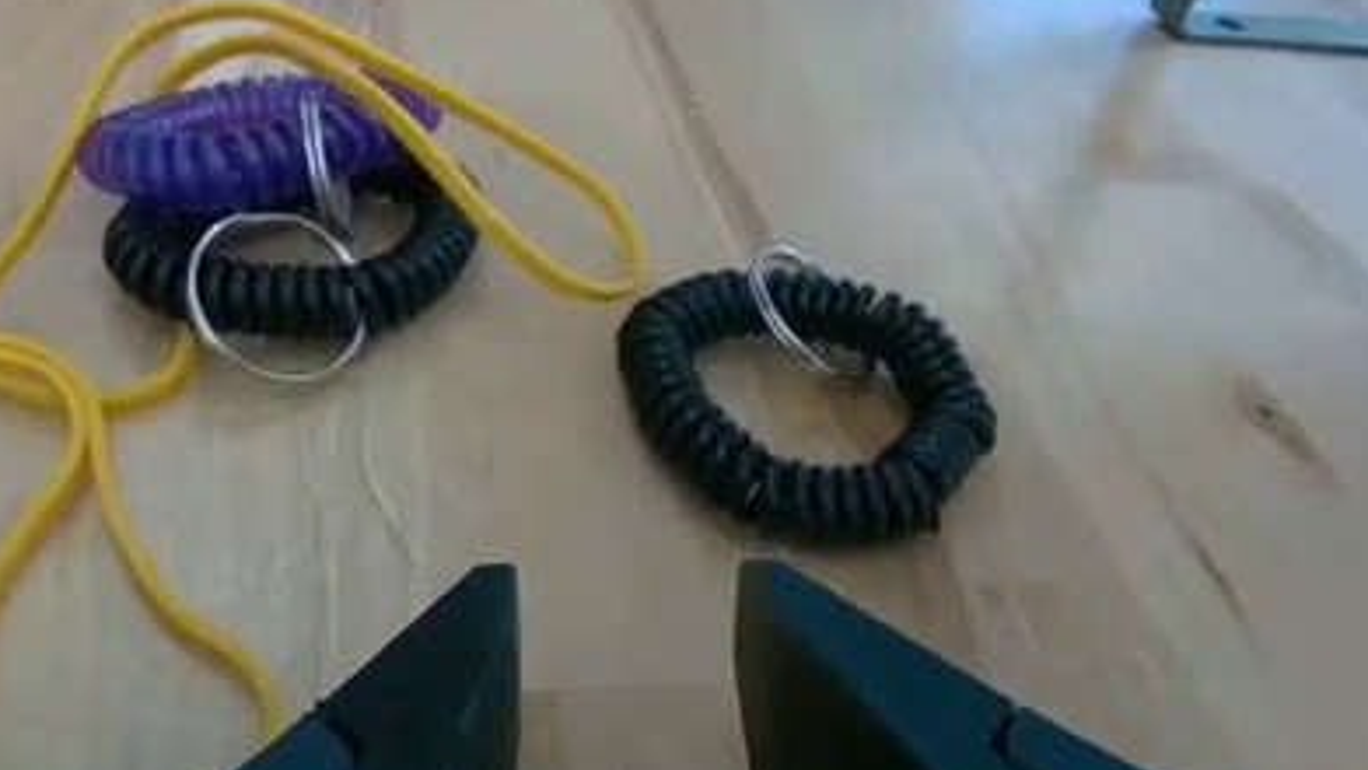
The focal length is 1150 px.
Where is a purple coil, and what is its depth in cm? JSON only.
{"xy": [194, 148], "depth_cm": 15.5}
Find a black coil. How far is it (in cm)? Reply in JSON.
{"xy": [848, 505], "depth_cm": 14.0}
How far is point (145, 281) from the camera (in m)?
0.16
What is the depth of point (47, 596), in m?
0.12
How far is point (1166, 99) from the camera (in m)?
0.26
